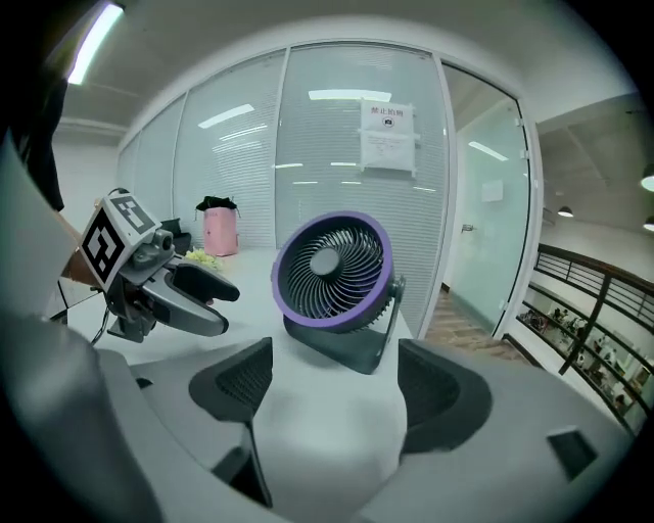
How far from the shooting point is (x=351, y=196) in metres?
0.86

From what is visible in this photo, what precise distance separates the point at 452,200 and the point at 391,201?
400 mm

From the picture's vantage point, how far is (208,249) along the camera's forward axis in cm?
78.6

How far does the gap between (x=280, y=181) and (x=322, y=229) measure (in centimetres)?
86.8

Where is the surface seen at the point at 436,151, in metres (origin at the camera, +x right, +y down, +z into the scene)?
(0.670, -0.707, 0.701)

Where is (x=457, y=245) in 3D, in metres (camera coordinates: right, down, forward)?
(1.724, -0.274, 1.695)

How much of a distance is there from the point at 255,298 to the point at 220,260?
0.996ft

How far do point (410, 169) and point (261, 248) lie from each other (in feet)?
3.53

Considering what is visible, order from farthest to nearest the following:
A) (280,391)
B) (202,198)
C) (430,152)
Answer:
(202,198) > (430,152) > (280,391)

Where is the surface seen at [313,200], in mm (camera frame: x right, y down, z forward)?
(-91, -397, 887)

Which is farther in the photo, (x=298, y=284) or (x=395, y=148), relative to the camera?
(x=395, y=148)

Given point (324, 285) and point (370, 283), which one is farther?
point (324, 285)

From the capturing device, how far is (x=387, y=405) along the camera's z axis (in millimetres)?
131

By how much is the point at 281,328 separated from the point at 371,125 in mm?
1104

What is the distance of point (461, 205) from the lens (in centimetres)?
146.0

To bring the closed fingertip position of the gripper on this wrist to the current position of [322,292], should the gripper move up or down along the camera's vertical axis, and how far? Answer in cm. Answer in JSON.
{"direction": "up", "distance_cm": 2.2}

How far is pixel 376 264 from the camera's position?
0.16 meters

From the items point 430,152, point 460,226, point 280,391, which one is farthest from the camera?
point 460,226

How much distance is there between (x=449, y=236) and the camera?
82.6 centimetres

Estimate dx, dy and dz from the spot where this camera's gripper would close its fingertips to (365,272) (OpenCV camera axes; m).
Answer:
(0.047, -0.046, 0.056)

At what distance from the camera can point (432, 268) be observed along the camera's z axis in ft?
3.00

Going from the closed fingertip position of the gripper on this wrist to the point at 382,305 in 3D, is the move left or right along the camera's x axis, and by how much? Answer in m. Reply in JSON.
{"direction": "right", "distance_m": 0.065}

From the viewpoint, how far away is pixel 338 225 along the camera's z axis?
0.20m

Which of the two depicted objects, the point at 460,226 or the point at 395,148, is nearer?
the point at 395,148

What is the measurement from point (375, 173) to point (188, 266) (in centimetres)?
95.4

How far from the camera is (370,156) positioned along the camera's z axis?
0.77 metres

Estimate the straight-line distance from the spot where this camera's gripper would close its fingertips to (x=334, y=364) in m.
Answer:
0.12
